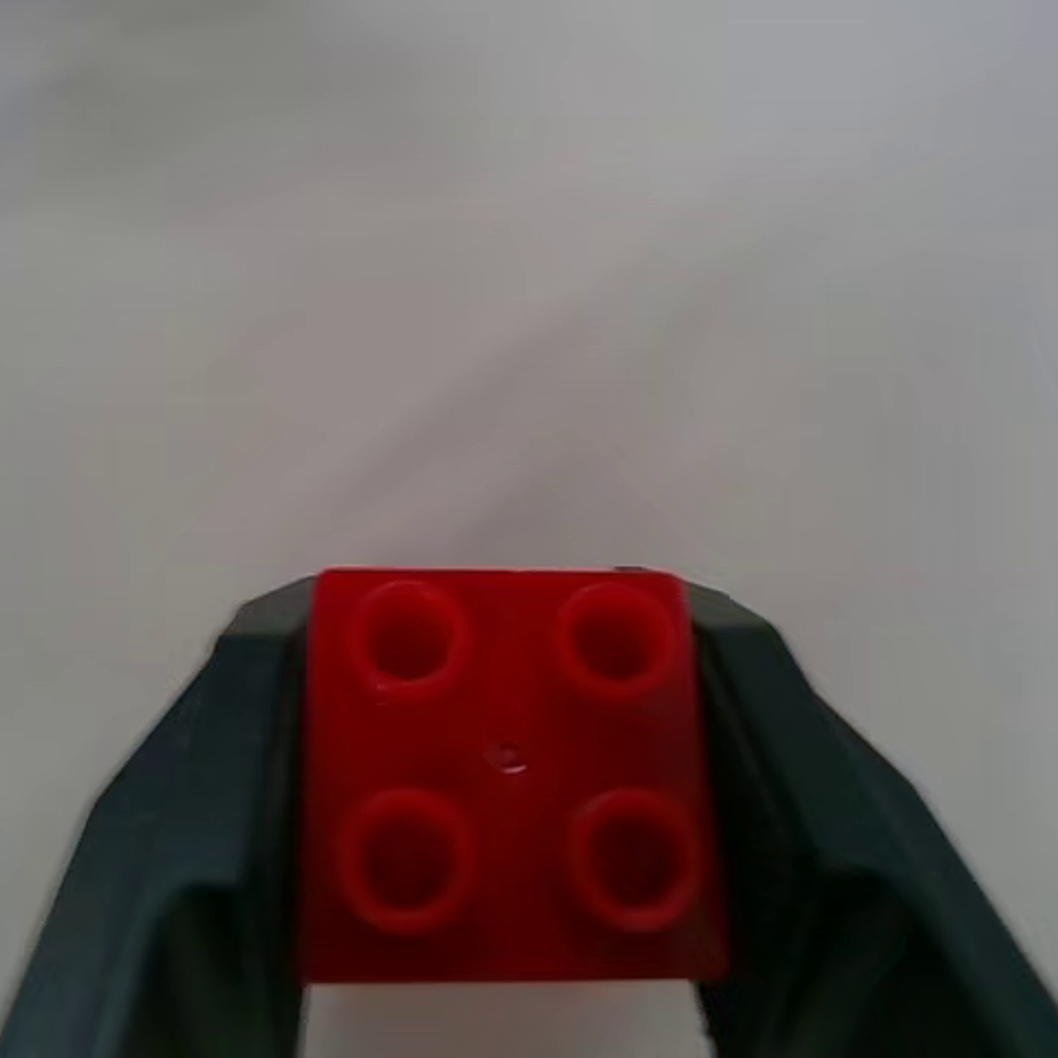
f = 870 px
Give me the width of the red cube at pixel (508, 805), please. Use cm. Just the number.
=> 3.1
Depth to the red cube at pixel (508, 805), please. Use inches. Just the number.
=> 2.6
